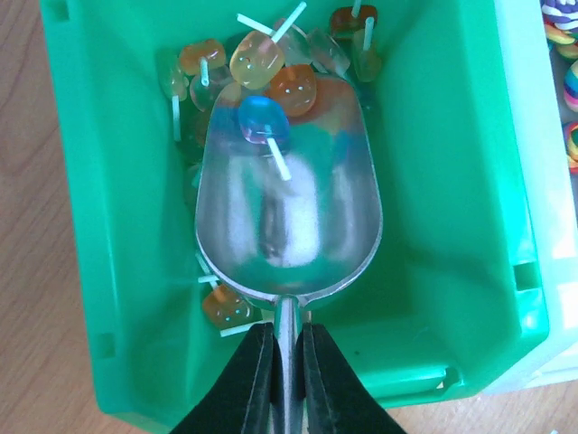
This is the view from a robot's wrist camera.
**which one is more distant the spot at <293, 154> or the spot at <40, 297>**
the spot at <40, 297>

**Depth to the spot at <217, 149>, please. In centimetres, please.**
13.7 cm

**Say the depth of the spot at <526, 273>. In centimetres, please.**
9.3 cm

